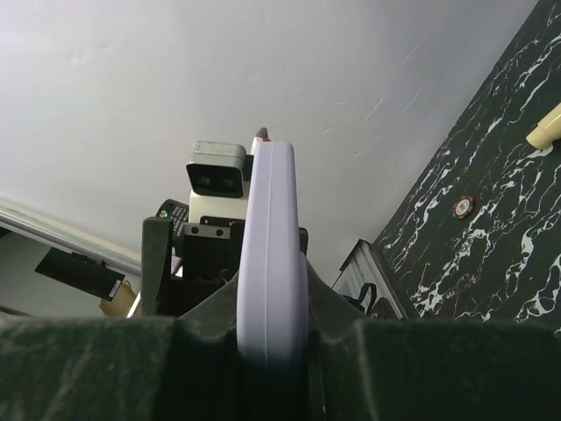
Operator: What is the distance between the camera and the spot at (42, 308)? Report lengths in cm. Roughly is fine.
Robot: 283
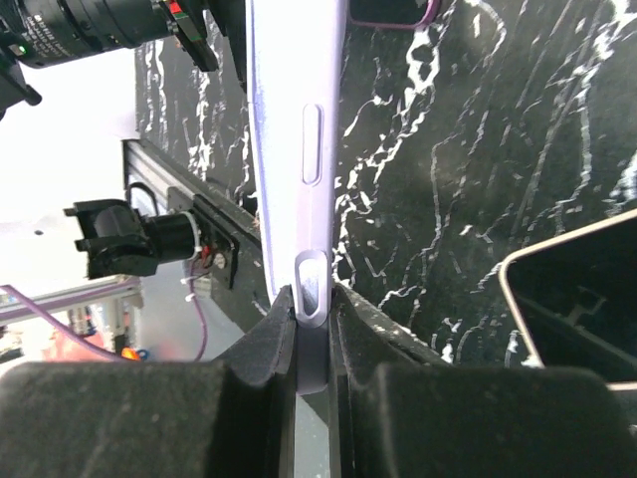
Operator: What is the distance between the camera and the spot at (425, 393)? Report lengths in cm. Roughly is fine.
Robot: 3
